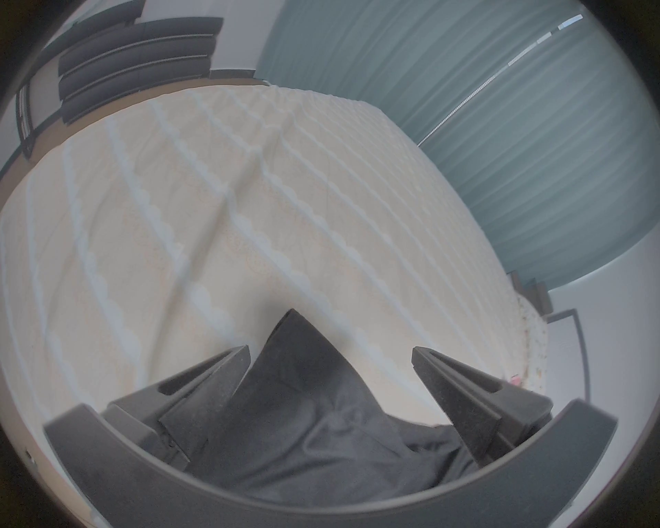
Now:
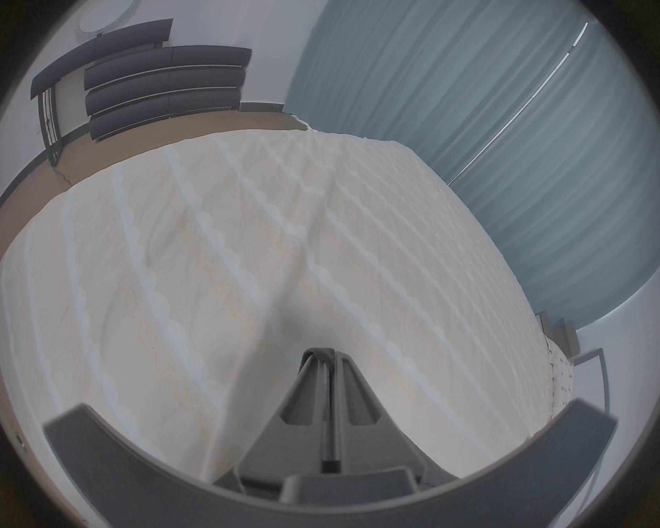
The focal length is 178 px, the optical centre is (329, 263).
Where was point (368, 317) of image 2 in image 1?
[314, 211]
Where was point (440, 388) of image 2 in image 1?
[389, 284]
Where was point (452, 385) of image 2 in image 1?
[403, 286]
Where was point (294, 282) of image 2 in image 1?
[251, 181]
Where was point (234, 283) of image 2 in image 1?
[204, 180]
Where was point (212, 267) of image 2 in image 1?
[188, 170]
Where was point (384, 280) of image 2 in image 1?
[331, 190]
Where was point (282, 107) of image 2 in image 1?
[253, 73]
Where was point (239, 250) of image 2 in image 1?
[209, 160]
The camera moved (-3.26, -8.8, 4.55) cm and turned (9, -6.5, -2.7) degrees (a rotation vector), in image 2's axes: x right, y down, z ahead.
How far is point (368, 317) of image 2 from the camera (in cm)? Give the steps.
In image 1: (314, 211)
Lens distortion: small
With the camera's turn undone = (314, 211) rotated by (-9, 6.5, 2.7) degrees = (336, 240)
Parallax in y = 240 − 317 = -77 px
Pixels from centre = 240 − 263 = -23 px
Depth = (focal length × move down − pixels from centre × move ahead) / parallax = (178 × (-8.8) − (-23) × 4.55) / (-77) = (-1566.4 − (-104.65)) / (-77) = -1461.75 / (-77) = 19.0 cm
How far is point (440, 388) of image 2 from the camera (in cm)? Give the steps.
In image 1: (389, 284)
Lens distortion: too large to triangulate
Depth by eye ≈ 17.1 cm
